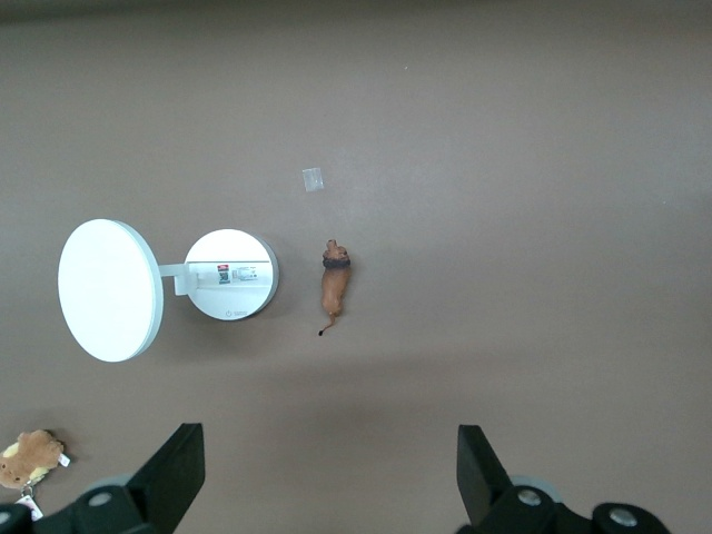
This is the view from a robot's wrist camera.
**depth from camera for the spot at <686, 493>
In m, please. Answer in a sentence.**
The spot at <686, 493> has a depth from the camera of 0.577 metres.

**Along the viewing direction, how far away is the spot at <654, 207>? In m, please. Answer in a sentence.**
From where the picture was taken, the spot at <654, 207> is about 0.569 metres away.

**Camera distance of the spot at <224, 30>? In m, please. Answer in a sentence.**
Seen from the camera, the spot at <224, 30> lies at a depth of 0.579 metres.

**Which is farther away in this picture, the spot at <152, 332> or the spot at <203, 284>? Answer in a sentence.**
Looking at the spot at <152, 332> and the spot at <203, 284>, the one further back is the spot at <203, 284>.

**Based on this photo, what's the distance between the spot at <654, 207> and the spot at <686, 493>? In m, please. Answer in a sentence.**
A string stretched from the spot at <654, 207> to the spot at <686, 493> would measure 0.387 metres.

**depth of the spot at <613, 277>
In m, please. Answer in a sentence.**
The distance between the lens and the spot at <613, 277> is 0.573 metres.

